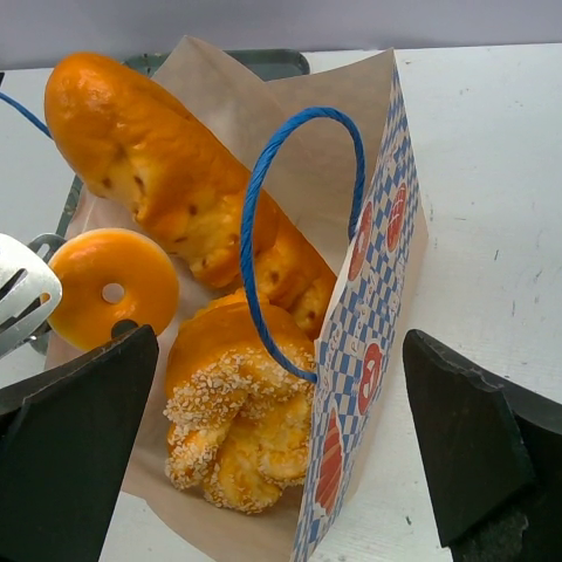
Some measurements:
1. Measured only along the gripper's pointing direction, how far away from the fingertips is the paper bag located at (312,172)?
Roughly 24.8 cm ahead of the tips.
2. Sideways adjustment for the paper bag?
I'd say 1.7 cm to the right.
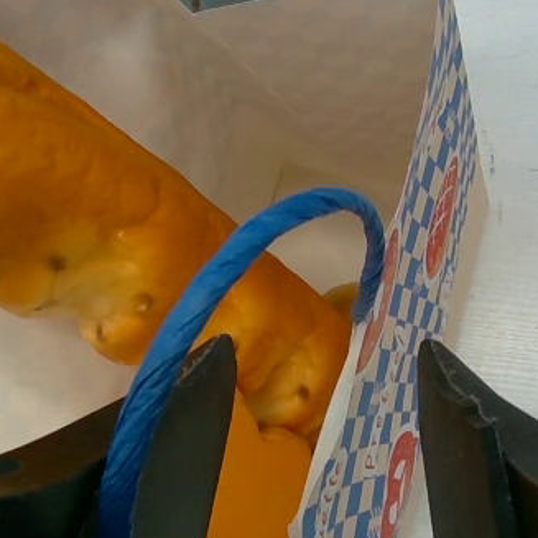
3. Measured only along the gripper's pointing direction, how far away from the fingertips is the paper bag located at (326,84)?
Roughly 16.0 cm ahead of the tips.
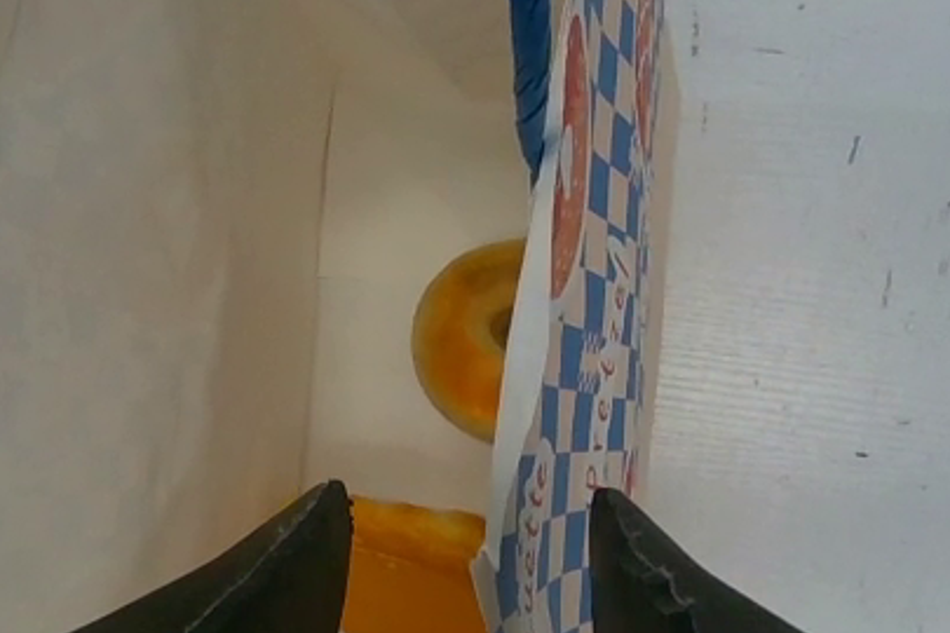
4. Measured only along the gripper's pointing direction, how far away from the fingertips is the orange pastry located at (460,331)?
Roughly 16.9 cm ahead of the tips.
